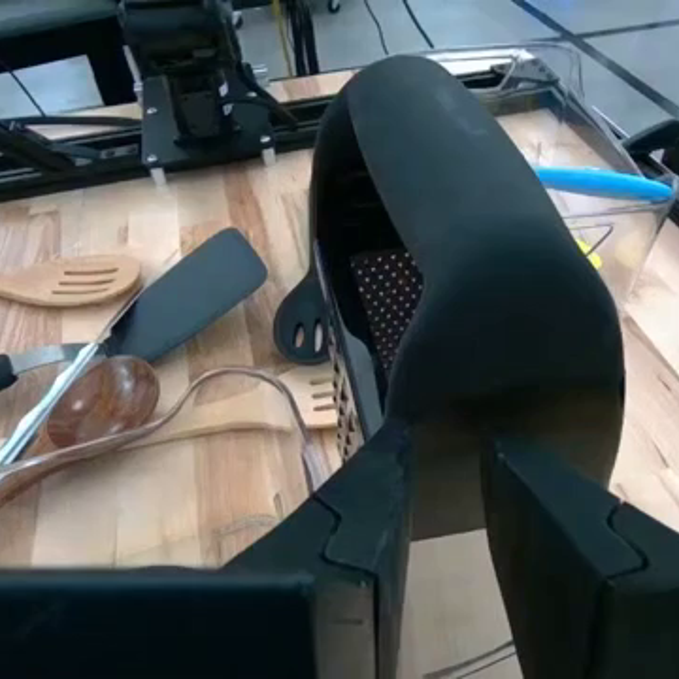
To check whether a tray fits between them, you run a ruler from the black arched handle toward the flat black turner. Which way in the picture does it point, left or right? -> left
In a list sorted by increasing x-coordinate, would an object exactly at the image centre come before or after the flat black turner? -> after
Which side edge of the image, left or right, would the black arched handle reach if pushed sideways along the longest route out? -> left
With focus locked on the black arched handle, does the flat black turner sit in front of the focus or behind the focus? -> behind the focus
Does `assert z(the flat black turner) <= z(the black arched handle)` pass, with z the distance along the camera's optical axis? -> no
